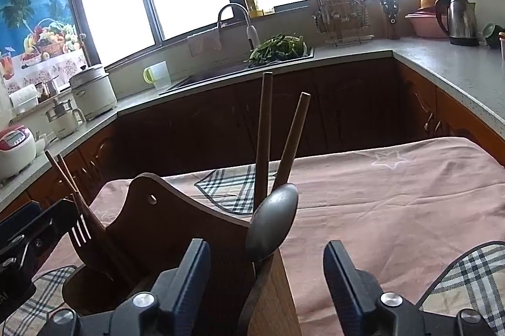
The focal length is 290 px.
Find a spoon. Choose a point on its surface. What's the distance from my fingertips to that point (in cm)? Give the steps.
Where the fingertips would meet: at (265, 250), depth ≈ 12.9 cm
Spoon: at (274, 217), depth ≈ 11.3 cm
Forward = object depth - fingertip depth = 11.3 - 12.9 = -1.6 cm
Right of the fingertips ≈ 0.3 cm
Down from the fingertips ≈ -1.9 cm
Distance = sqrt(forward^2 + right^2 + down^2) = sqrt((-1.6)^2 + 0.3^2 + (-1.9)^2) = 2.5 cm
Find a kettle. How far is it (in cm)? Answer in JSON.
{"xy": [461, 16], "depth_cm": 87.5}
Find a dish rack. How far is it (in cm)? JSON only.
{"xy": [341, 12], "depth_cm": 130.0}
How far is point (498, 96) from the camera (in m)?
0.423
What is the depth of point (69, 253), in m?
0.420
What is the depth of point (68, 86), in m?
1.755
